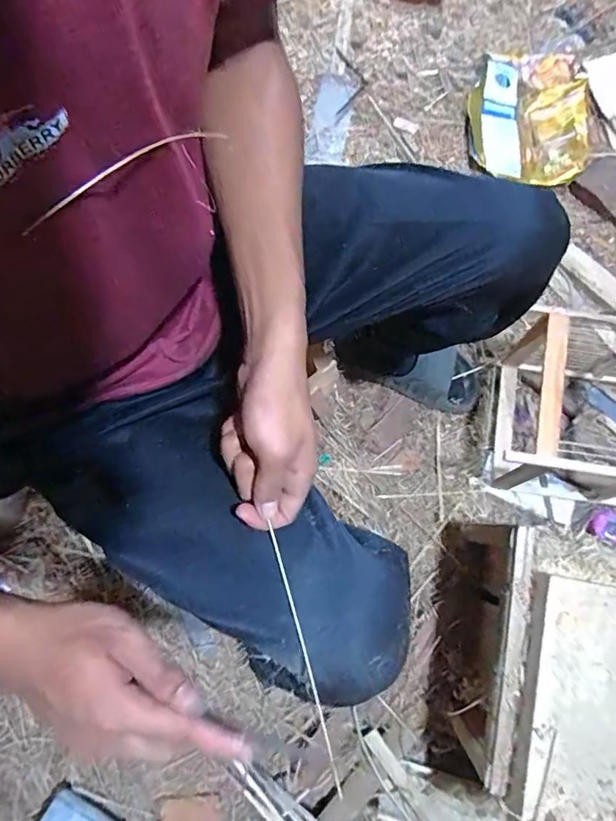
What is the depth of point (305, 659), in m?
0.361
